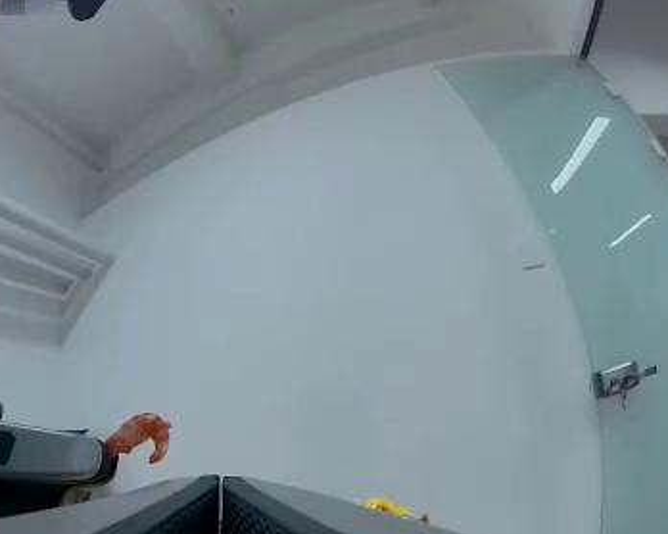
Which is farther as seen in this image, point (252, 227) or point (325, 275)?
point (252, 227)

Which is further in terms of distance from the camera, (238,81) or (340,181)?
(238,81)

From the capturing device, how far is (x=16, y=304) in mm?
1008

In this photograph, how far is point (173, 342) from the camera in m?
1.080

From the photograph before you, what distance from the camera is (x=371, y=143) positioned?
1303 mm

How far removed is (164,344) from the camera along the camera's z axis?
1.084 meters

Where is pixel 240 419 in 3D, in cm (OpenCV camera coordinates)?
(-31.5, 55.2, 91.7)

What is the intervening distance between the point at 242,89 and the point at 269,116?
1.986ft

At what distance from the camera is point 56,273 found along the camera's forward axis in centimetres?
125.2

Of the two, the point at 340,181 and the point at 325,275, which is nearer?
the point at 325,275

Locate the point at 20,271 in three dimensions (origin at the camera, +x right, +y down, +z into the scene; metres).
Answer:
(-1.783, -0.102, 1.073)

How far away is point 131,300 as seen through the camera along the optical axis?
1.207m

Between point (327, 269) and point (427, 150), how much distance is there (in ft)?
2.124

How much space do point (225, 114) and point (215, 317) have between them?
144.4cm

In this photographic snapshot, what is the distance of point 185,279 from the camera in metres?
1.193

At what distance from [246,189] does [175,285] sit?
556 mm

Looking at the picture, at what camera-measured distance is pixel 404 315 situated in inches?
39.54

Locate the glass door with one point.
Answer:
(663, 242)
